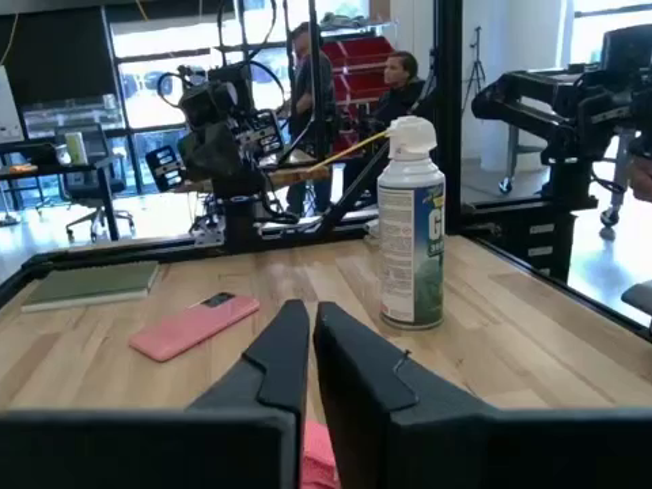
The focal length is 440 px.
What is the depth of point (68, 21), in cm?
381.2
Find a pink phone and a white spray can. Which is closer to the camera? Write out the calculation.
Pink phone: pixel (166, 338), depth ≈ 49.9 cm
White spray can: pixel (413, 178), depth ≈ 41.8 cm
Depths: 41.8 < 49.9
Closer to the camera: white spray can
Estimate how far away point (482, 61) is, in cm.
408.3
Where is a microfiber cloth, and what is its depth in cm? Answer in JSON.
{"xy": [319, 466], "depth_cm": 26.6}
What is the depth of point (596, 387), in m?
0.34
